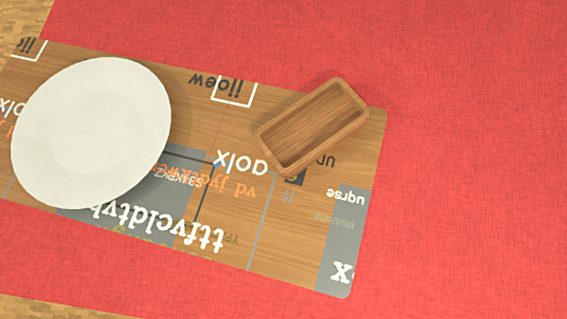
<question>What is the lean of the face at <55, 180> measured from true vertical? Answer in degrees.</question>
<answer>75</answer>
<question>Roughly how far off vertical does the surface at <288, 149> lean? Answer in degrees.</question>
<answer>90</answer>
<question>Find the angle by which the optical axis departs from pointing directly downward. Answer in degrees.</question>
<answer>20</answer>
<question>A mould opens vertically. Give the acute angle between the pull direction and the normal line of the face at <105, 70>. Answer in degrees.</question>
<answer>10</answer>
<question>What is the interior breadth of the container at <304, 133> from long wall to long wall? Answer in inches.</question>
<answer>2.3</answer>
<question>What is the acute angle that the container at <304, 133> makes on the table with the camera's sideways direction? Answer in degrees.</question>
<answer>35</answer>
